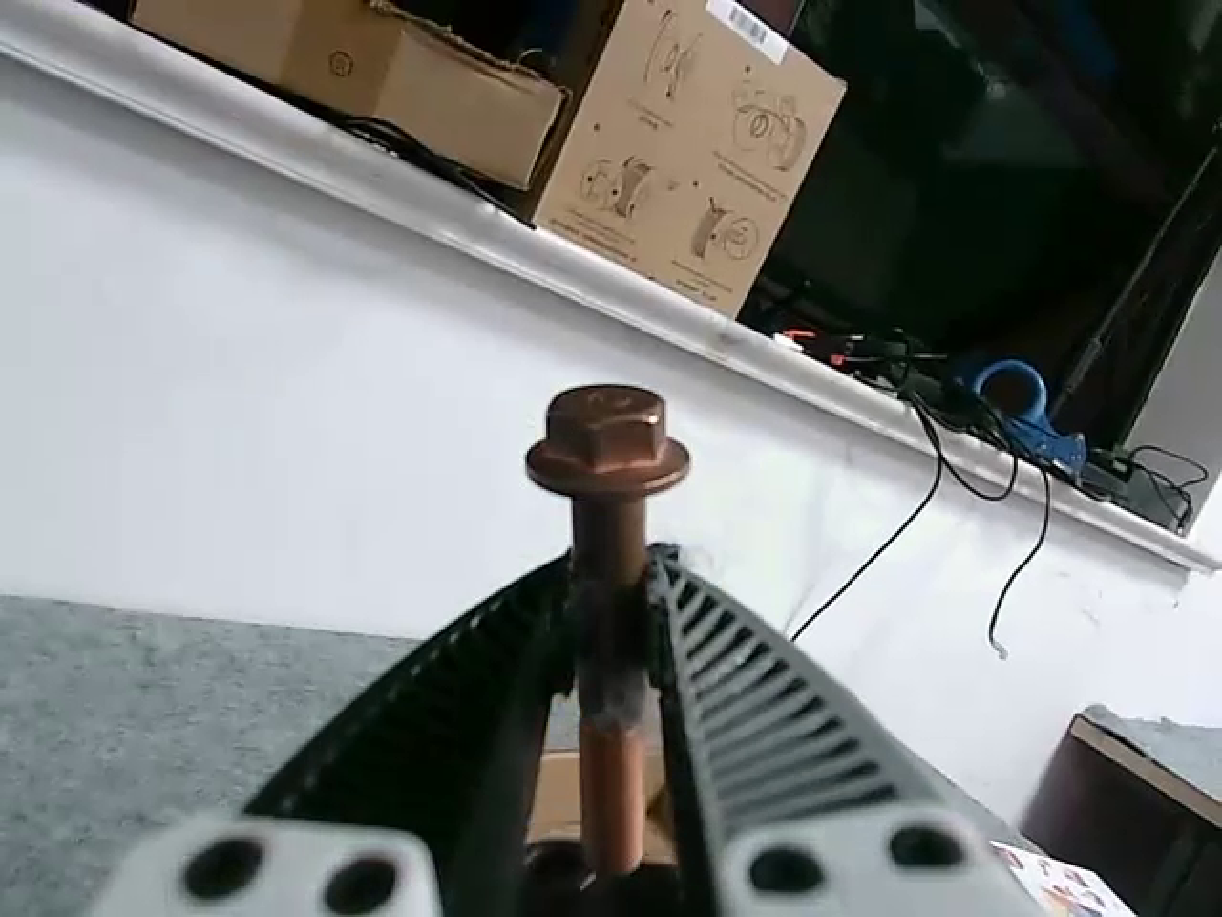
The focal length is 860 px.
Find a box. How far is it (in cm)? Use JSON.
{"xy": [680, 161], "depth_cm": 54.3}
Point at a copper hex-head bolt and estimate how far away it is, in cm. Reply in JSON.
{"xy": [608, 453], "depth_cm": 10.8}
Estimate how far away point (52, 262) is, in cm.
38.1
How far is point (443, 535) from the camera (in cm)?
53.6
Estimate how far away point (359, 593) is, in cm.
51.9
